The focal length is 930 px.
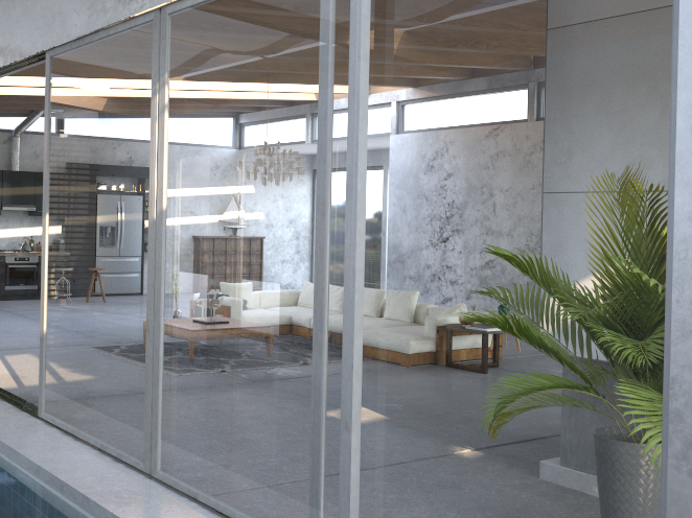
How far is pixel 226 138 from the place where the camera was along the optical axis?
15.5ft

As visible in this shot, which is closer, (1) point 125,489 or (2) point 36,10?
(1) point 125,489

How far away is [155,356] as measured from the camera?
5326 mm

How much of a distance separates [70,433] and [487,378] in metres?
3.81

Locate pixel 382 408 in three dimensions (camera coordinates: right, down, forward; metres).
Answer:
(0.15, 0.63, 3.92)

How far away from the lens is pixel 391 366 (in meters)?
3.87

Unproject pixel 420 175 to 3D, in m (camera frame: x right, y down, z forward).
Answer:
(0.30, -0.33, 3.72)

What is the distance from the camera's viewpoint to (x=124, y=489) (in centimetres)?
512

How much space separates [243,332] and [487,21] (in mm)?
1989

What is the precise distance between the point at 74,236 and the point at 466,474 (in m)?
3.71

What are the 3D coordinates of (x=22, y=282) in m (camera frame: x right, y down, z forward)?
(-5.71, 0.42, 16.02)

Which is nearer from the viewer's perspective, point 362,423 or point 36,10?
point 362,423

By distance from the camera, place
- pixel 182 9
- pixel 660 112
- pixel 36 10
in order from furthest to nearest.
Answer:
pixel 36 10 → pixel 182 9 → pixel 660 112

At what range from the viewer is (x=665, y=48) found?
2.88 meters

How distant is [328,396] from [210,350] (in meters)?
1.02

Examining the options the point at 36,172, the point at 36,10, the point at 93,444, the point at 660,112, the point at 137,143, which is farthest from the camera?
the point at 36,172

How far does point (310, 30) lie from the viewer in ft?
13.6

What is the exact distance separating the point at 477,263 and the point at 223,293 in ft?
5.54

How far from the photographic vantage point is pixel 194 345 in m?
4.97

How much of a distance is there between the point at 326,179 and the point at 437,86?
2.26ft

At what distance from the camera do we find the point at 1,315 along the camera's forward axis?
1350 cm

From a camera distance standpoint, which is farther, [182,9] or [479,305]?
[182,9]

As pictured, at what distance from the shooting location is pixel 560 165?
10.5ft
